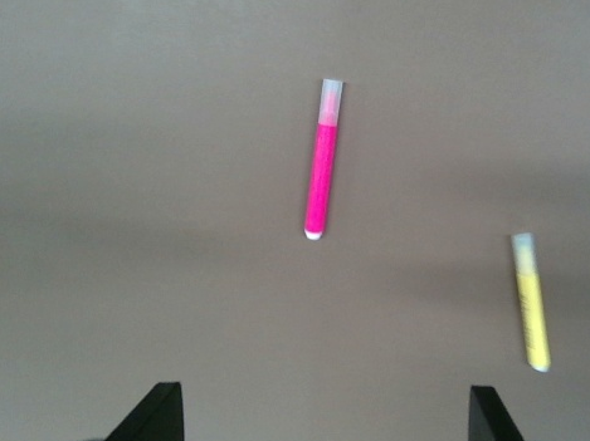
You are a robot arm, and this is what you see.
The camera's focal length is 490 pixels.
Quick one: lateral offset from the jaws to the magenta pen at [322, 158]?
20mm left

Right or left: which way to slide the gripper toward the yellow pen at [531, 302]?
right

Depth reading at the yellow pen at [531, 302]?
about 432mm

Along the gripper's forward direction, how far do the fingertips have left to the magenta pen at [322, 158]?
about 247mm

